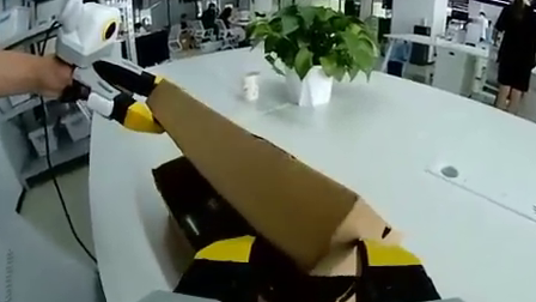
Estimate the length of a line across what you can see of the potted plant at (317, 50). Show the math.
True size ≈ 23.2 cm
Edge pixels: (290, 5), (335, 79)
Apparent size = √((335 - 290)² + (79 - 5)²) = 87 px
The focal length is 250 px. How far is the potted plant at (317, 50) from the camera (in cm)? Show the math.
Distance from the camera = focal length · true size / apparent size = 250 · 23.2 / 87 = 66.7 cm
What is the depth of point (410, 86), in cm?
99.0
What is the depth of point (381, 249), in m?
0.092
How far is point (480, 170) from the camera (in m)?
0.450
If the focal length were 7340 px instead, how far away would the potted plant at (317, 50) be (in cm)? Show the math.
Distance from the camera = focal length · true size / apparent size = 7340 · 23.2 / 87 = 1957.3 cm
